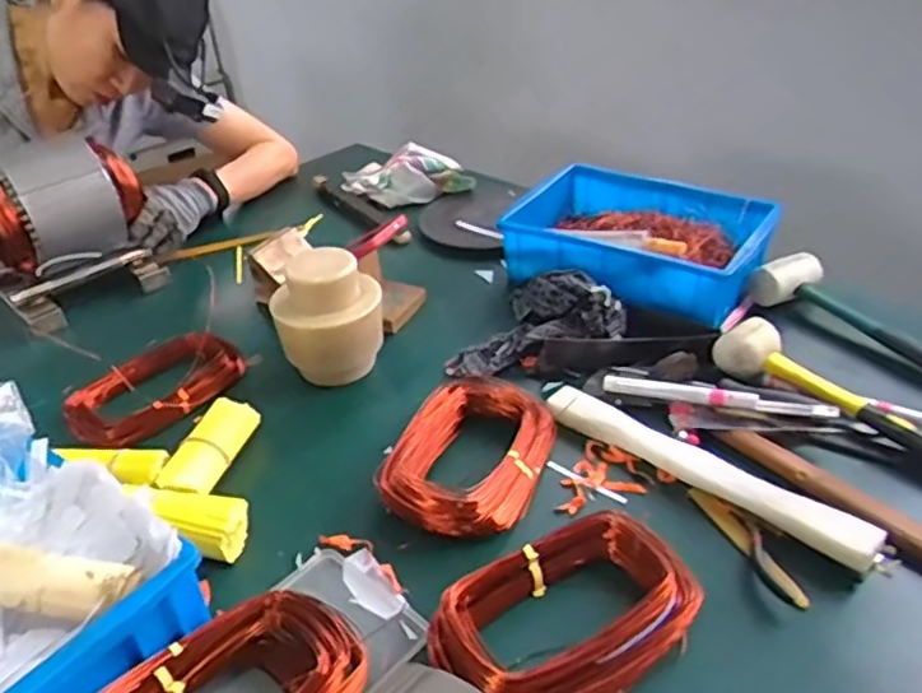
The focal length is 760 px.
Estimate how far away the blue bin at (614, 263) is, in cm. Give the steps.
Edges: (505, 211), (753, 270)
True size ≈ 31.2 cm
Size in pixels = sqrt((753 - 505)^2 + (270 - 211)^2) = 255 px
Distance = focal length * true size / size in pixels = 760 * 31.2 / 255 = 93.0 cm
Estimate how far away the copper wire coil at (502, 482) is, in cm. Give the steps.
Edges: (503, 380), (427, 531)
True size ≈ 15.0 cm
Size in pixels = sqrt((503 - 427)^2 + (531 - 380)^2) = 169 px
Distance = focal length * true size / size in pixels = 760 * 15.0 / 169 = 67.5 cm
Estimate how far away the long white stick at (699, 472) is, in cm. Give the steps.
Edges: (543, 389), (882, 558)
True size ≈ 32.3 cm
Size in pixels = sqrt((882 - 543)^2 + (558 - 389)^2) = 379 px
Distance = focal length * true size / size in pixels = 760 * 32.3 / 379 = 64.8 cm
